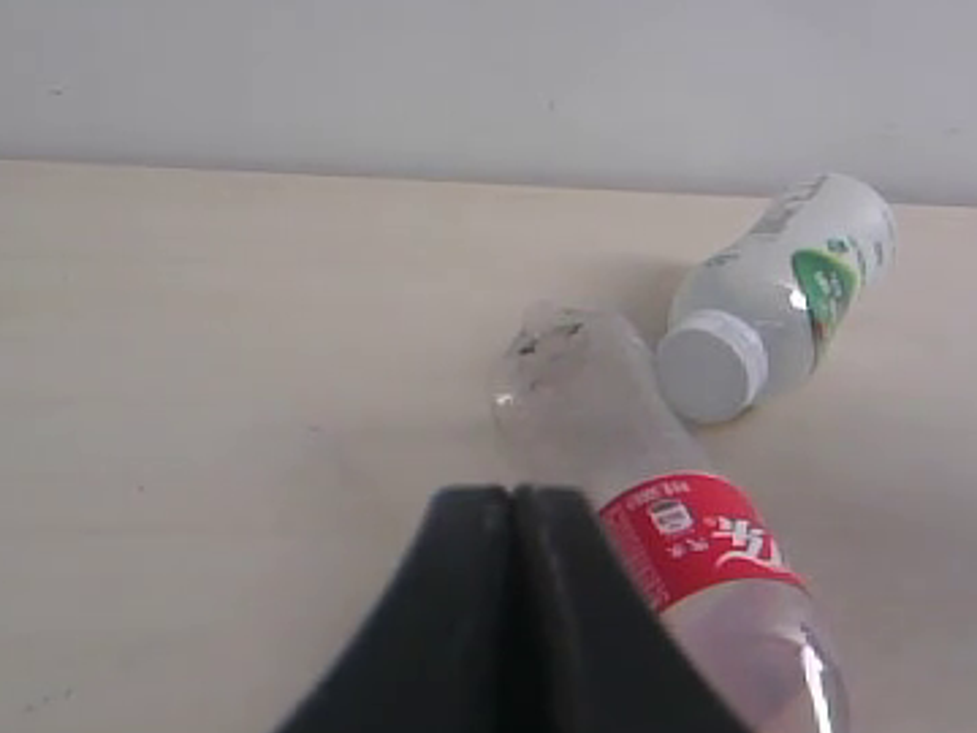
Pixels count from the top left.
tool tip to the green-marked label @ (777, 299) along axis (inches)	15.3
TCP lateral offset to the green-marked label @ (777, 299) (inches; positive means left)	-4.2
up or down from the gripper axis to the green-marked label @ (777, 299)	down
